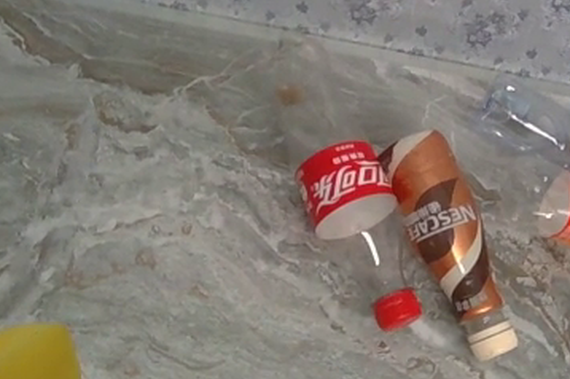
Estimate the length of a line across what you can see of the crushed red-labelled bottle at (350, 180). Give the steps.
Physical size ≈ 6.1 cm
Opposite edges: (301, 198), (382, 170)
Apparent size = √((382 − 301)² + (198 − 170)²) = 86 px
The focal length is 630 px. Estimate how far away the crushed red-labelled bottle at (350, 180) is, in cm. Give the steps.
Distance = focal length × physical size / apparent size = 630 × 6.1 / 86 = 44.7 cm
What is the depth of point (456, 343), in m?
0.444
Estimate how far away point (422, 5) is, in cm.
57.8
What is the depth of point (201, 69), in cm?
52.9
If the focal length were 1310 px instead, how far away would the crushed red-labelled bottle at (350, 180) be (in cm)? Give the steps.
Distance = focal length × physical size / apparent size = 1310 × 6.1 / 86 = 92.9 cm
